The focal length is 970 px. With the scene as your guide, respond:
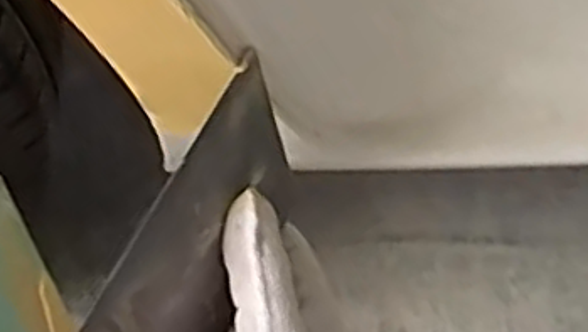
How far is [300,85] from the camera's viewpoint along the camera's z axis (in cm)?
47.2

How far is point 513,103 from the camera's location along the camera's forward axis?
1.694ft

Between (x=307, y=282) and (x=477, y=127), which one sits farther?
(x=477, y=127)

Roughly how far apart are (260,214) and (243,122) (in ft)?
0.12

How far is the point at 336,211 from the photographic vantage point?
0.79 meters

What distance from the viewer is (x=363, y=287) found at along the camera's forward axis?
30.74 inches

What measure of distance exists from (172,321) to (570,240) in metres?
0.53

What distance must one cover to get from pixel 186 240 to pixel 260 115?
0.06 meters

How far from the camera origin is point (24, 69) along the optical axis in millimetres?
453

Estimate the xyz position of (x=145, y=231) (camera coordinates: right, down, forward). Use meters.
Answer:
(-0.054, 0.024, 0.352)

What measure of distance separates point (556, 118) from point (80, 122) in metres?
0.46

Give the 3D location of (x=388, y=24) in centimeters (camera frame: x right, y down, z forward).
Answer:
(4.5, -6.7, 46.8)

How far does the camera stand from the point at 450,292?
2.590 ft

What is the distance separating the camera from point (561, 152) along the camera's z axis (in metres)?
0.54

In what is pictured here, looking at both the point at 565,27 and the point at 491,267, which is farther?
the point at 491,267

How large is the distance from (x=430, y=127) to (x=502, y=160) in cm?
5.2

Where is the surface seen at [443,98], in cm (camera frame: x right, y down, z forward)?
(7.8, -3.5, 50.7)

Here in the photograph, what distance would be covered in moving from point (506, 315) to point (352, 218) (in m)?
0.15

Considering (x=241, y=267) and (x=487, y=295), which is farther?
(x=487, y=295)

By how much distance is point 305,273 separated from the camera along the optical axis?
1.331 ft

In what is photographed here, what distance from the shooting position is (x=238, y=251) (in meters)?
0.38

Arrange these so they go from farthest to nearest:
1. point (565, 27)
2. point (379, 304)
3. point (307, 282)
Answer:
point (379, 304) → point (565, 27) → point (307, 282)

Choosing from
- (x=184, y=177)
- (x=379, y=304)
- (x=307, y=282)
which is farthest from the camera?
(x=379, y=304)
